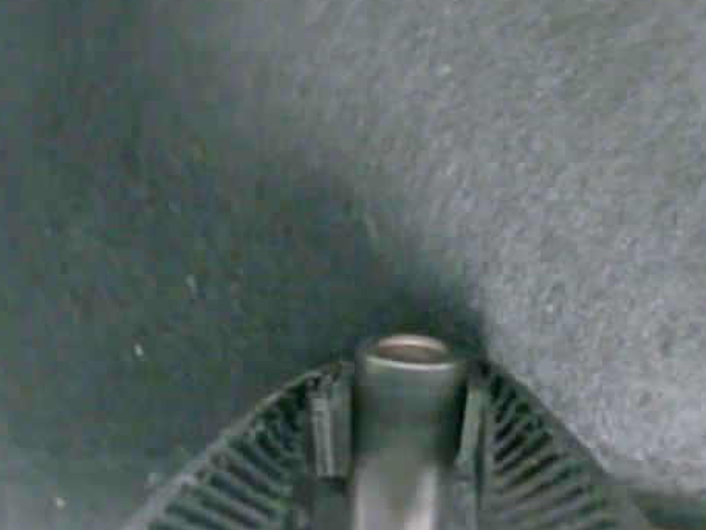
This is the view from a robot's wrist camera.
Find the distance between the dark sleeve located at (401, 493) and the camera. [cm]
12.2 centimeters
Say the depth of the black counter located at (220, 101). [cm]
14.0 centimeters
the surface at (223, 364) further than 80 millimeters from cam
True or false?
True
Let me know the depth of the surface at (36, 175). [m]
0.153 meters
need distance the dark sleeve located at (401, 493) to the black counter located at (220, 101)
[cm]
8.2 centimeters
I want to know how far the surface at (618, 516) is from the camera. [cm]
8.8 centimeters
